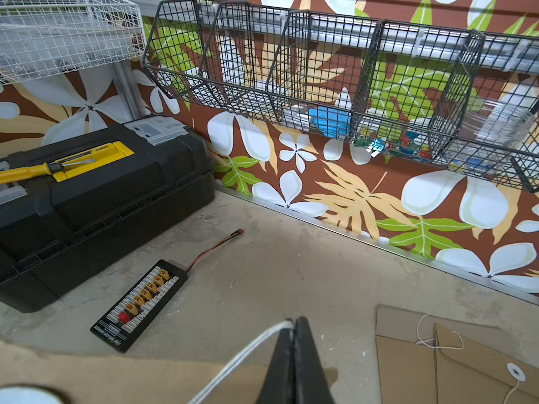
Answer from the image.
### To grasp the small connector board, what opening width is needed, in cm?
6.8 cm

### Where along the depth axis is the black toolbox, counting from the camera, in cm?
35.4 cm

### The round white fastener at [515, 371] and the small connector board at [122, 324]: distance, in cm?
64.4 cm

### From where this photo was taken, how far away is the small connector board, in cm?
37.0 cm

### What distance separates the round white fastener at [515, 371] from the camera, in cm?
36.8 cm

